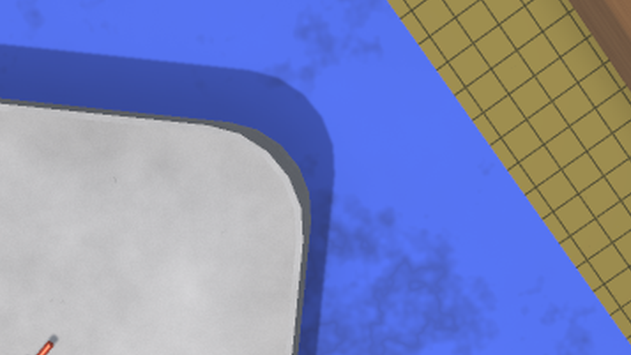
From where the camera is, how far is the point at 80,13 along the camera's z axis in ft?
1.308

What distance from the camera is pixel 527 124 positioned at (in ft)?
3.586

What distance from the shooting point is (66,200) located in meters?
0.404

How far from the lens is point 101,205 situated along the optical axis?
1.325 feet

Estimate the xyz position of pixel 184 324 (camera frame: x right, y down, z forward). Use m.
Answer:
(-0.066, 0.074, 0.407)

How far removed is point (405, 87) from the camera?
39.3cm

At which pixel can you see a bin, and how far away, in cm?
[7, 271], 40.9 cm

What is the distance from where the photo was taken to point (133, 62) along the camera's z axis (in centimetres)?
40.0

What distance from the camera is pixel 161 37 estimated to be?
398 millimetres

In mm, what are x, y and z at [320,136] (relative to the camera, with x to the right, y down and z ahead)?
(3, -20, 398)

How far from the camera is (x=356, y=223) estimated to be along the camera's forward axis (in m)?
0.401
